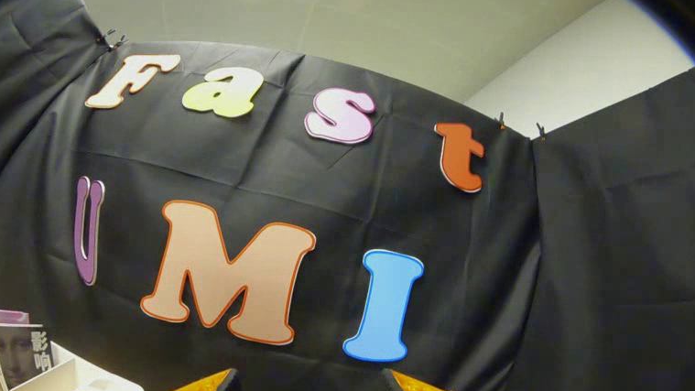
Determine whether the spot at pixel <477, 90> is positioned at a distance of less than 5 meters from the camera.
yes
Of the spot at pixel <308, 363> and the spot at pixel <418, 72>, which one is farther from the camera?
spot at pixel <418, 72>
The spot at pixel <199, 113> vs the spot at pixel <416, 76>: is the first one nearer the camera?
yes
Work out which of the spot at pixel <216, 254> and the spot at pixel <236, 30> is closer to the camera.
spot at pixel <216, 254>
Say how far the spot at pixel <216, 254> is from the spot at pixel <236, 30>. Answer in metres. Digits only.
1.93
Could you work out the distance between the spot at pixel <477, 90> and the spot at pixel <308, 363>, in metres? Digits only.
2.65
